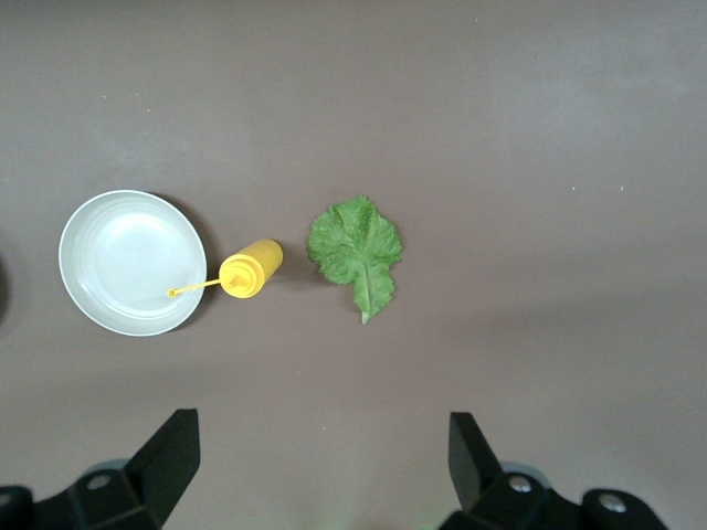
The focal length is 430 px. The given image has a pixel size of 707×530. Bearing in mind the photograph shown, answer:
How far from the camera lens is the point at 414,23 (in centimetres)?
52.8

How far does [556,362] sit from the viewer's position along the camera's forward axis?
0.611 m

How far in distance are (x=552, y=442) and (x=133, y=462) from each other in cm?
66.3

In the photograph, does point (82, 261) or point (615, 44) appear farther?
point (82, 261)

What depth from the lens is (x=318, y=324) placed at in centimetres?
60.5

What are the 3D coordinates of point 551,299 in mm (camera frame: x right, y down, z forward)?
(273, 46, 594)

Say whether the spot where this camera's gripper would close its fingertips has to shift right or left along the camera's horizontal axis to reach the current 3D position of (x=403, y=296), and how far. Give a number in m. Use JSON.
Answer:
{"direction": "right", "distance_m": 0.077}

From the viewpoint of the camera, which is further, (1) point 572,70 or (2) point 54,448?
(2) point 54,448

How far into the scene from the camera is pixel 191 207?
0.575 metres

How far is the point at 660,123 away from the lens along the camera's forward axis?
1.798 ft

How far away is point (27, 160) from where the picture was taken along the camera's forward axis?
565 mm

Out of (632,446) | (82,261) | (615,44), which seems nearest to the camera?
(615,44)

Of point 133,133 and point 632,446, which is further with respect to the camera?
point 632,446

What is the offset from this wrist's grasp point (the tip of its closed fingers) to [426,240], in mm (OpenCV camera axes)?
(107, -96, 417)

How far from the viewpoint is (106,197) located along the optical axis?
55.2 centimetres

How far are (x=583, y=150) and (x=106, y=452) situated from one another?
811 mm

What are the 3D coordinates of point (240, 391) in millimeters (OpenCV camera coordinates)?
(-170, 183, 626)

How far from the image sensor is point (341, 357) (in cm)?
61.4

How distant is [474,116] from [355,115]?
0.504ft

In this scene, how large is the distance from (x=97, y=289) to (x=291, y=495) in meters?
0.418

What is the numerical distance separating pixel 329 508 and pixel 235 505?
14.7 centimetres

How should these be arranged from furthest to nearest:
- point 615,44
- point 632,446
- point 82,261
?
point 632,446, point 82,261, point 615,44

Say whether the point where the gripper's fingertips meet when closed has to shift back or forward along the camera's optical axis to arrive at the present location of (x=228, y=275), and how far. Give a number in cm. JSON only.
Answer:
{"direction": "forward", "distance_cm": 27.4}

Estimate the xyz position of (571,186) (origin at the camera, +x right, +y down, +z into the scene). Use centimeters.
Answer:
(28.6, -10.7, 56.4)

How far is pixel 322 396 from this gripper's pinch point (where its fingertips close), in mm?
482

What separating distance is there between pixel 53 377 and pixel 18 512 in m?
0.654

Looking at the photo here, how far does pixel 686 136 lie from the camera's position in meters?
0.551
